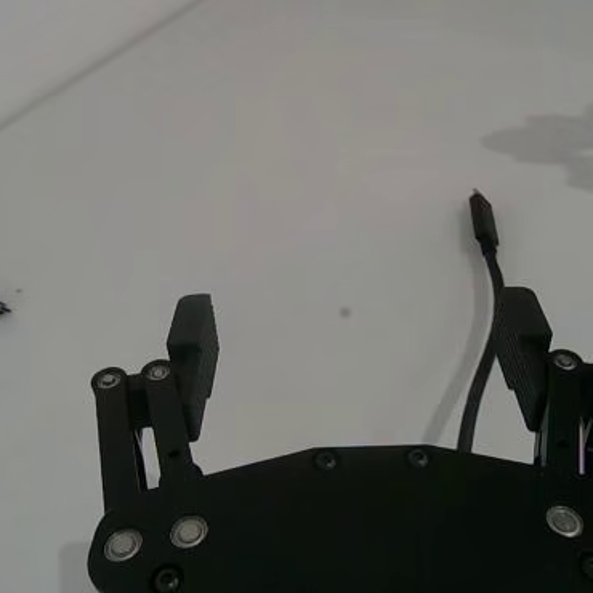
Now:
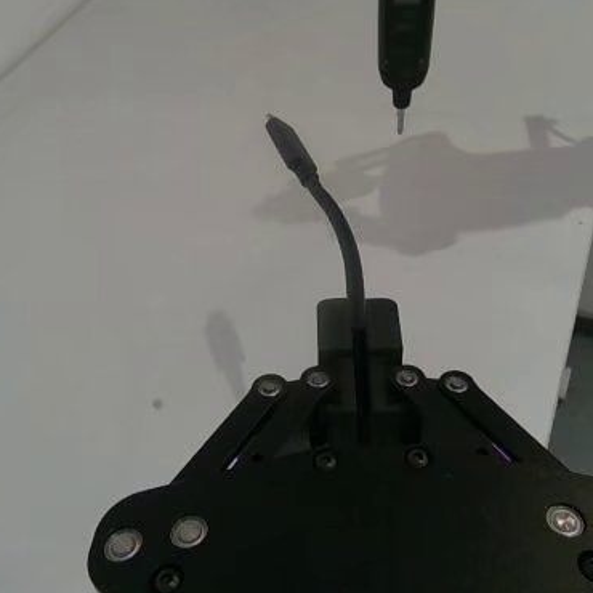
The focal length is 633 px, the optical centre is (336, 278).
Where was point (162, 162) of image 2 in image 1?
[394, 79]
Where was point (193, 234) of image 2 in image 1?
[414, 154]
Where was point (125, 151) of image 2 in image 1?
[358, 63]
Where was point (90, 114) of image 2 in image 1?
[328, 24]
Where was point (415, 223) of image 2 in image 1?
out of view
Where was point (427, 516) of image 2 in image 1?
on the gripper
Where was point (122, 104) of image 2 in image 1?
[362, 19]
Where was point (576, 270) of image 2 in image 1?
out of view
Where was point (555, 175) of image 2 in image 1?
out of view
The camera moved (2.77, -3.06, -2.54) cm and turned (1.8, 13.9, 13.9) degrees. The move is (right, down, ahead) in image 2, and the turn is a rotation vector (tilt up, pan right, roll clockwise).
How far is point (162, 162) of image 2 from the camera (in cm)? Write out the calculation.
Match in image 1: (394, 79)
Lens distortion: small
Corrected for the turn = (394, 79) rotated by (-1.8, -13.9, -13.9) degrees = (193, 108)
Shift in y = 108 - 162 = -54 px
Pixels from centre = 108 - 278 = -170 px
Depth = (focal length · move down - pixels from centre · move ahead) / shift = (633 · (-3.06) - (-170) · (-2.54)) / (-54) = (-1936.98 - 431.8) / (-54) = -2368.78 / (-54) = 43.9 cm
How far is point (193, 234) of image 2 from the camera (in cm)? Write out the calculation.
Match in image 1: (414, 154)
Lens distortion: small
Corrected for the turn = (414, 154) rotated by (-1.8, -13.9, -13.9) degrees = (231, 177)
Shift in y = 177 - 234 = -57 px
Pixels from centre = 177 - 278 = -101 px
Depth = (focal length · move down - pixels from centre · move ahead) / shift = (633 · (-3.06) - (-101) · (-2.54)) / (-57) = (-1936.98 - 256.54) / (-57) = -2193.52 / (-57) = 38.5 cm
